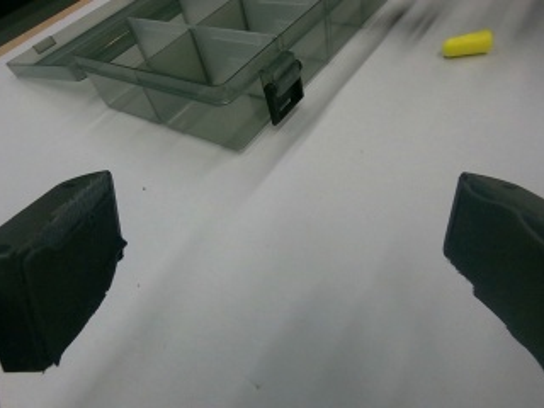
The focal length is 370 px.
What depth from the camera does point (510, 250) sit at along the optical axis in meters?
0.076

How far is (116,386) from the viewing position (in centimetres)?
13.1

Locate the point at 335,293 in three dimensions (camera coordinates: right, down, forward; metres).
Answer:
(0.024, 0.034, 0.141)

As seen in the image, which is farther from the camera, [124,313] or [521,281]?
[124,313]

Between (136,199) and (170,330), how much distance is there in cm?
8.0

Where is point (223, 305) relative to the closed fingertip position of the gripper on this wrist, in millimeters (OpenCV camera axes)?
(-20, 45, 37)

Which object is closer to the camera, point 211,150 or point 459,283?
point 459,283

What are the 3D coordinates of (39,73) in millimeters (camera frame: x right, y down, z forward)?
(-192, -108, 296)

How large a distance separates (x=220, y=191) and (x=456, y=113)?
12.8 cm

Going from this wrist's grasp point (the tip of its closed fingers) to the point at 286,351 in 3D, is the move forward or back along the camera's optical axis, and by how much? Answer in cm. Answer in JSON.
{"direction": "forward", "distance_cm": 2.2}

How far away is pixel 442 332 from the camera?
0.125 m

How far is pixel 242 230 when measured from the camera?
0.550 ft

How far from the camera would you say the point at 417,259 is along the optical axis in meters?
0.144

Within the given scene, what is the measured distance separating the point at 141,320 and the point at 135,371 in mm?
20

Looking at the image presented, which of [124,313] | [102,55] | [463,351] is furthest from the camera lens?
[102,55]

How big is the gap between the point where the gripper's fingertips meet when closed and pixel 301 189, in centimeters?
7.1

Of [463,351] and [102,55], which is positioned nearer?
[463,351]

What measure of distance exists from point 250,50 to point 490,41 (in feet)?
0.440

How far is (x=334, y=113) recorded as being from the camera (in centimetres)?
21.1

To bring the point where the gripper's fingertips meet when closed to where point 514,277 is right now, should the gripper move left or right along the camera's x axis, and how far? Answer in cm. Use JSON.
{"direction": "right", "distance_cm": 4.8}

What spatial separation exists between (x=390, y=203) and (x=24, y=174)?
21.9 cm

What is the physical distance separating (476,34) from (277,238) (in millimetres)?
167

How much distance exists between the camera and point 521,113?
18.5 centimetres

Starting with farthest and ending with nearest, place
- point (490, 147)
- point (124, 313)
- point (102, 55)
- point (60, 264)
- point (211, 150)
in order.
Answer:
point (102, 55)
point (211, 150)
point (490, 147)
point (124, 313)
point (60, 264)

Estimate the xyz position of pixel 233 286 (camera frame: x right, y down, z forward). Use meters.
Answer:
(-0.016, 0.034, 0.150)

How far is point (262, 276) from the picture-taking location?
15.1 centimetres

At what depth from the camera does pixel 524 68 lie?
0.206 metres
